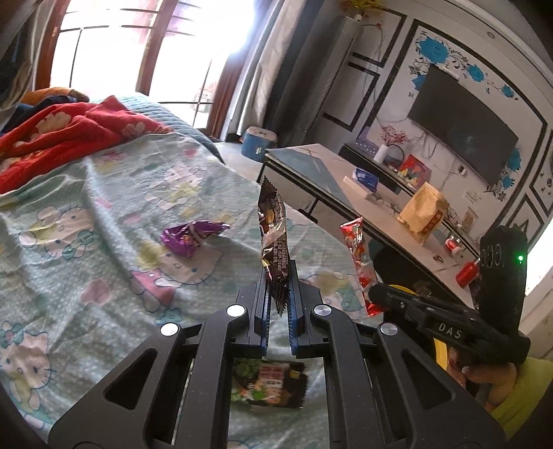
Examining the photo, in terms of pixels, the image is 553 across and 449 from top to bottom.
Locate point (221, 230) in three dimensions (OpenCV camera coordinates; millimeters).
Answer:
(-67, 12, 254)

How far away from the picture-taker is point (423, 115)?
5.367ft

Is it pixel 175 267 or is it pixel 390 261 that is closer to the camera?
pixel 175 267

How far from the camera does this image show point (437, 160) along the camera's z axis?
5.764ft

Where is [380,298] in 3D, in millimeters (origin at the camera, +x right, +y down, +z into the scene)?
(100, 76, 179)

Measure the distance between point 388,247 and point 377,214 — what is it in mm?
185

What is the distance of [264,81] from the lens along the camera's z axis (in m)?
1.605

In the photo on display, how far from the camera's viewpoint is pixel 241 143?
210.3 centimetres

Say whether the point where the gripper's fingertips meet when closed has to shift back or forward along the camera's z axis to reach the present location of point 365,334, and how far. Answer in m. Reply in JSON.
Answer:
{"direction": "back", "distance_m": 0.061}

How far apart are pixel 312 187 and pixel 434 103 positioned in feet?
6.359

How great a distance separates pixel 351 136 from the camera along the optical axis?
2.262 m

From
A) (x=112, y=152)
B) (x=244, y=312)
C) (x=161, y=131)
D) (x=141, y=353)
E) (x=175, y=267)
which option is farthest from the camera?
(x=161, y=131)

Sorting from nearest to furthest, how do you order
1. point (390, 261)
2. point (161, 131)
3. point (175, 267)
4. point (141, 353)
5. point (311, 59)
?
1. point (141, 353)
2. point (175, 267)
3. point (161, 131)
4. point (390, 261)
5. point (311, 59)

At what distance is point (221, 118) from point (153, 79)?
33.33 inches

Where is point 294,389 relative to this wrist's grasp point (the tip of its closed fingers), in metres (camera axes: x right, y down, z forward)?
(0.016, 0.112, 0.011)

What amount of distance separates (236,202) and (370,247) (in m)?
0.706

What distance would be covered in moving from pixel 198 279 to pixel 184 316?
48 mm

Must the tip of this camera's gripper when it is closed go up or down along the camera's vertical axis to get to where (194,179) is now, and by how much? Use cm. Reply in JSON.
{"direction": "up", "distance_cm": 10.3}

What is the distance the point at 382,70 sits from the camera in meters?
1.756

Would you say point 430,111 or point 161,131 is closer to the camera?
point 161,131

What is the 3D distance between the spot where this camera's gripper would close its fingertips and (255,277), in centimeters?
11.9

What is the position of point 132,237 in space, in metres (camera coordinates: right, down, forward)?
(-0.172, 0.021, 0.212)

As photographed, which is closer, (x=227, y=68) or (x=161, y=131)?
(x=161, y=131)

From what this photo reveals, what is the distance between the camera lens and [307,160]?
108.1 centimetres

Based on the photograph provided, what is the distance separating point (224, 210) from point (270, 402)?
26.0cm

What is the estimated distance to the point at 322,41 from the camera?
1.642 m

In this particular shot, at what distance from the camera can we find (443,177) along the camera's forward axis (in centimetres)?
176.8
